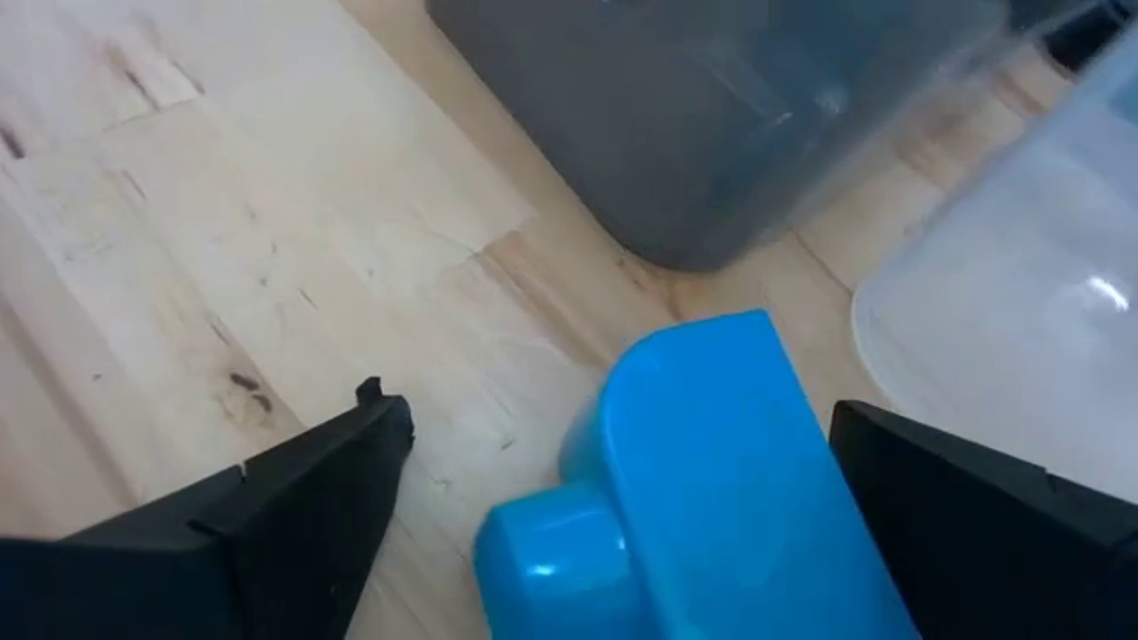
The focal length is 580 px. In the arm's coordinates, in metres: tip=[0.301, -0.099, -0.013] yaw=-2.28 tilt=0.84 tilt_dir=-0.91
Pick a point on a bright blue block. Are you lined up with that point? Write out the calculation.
Bright blue block: at (712, 480)
Where the gripper would land if it went straight down: (624, 420)
Error right in the image ≈ 0.003 m
Error up in the image ≈ -0.016 m
Image right, in the arm's axes = (cos(yaw), sin(yaw)) = (cos(-2.28), sin(-2.28)) = (-0.651, -0.759)
Image up, in the arm's axes = (-sin(yaw), cos(yaw)) = (0.759, -0.651)
Move = error right * image right + error up * image up = 0.003 * (-0.651, -0.759) + (-0.016) * (0.759, -0.651) = (-0.014, 0.008) m
Goal = tip + move = (0.301, -0.099) + (-0.014, 0.008) = (0.287, -0.091) m
Length of the move = sqrt((-0.014)^2 + 0.008^2) = 0.016 m
Lined up (within 0.02 m)? 0.016 < 0.02, so yes
